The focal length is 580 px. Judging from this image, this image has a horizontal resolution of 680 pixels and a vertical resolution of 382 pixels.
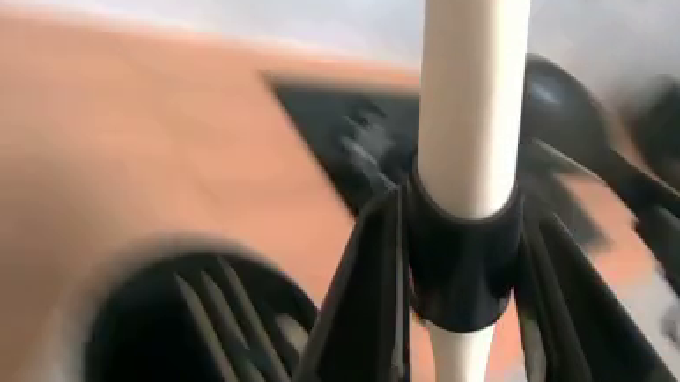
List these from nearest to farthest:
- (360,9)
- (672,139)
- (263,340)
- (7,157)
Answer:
(263,340)
(7,157)
(360,9)
(672,139)

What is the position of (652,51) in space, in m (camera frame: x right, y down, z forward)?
(0.797, -0.358, 1.405)

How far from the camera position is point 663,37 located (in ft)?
4.472

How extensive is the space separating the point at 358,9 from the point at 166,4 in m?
0.262

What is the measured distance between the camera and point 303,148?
71.5cm

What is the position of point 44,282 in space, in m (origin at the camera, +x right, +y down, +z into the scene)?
(-0.234, 0.075, 0.490)

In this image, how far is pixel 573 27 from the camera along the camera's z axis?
3.762ft

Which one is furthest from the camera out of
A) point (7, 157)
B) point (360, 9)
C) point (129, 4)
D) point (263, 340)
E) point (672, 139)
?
point (672, 139)

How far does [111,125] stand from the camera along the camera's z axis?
604mm

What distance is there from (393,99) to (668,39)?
3.054 ft

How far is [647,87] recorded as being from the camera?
1578mm

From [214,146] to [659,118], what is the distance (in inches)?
50.29

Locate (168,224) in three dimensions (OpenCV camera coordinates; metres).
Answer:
(-0.158, 0.033, 0.565)

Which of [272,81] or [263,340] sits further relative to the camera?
[272,81]

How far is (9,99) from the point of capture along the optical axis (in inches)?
22.58

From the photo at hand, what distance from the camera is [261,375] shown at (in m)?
0.302

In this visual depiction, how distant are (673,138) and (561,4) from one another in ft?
1.996

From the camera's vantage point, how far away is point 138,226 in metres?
0.554

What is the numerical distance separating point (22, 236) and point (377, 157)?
16.54 inches

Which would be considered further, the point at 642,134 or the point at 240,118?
the point at 642,134

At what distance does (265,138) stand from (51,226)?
0.828ft

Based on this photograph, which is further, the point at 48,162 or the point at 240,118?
the point at 240,118

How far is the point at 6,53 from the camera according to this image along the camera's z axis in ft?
1.967
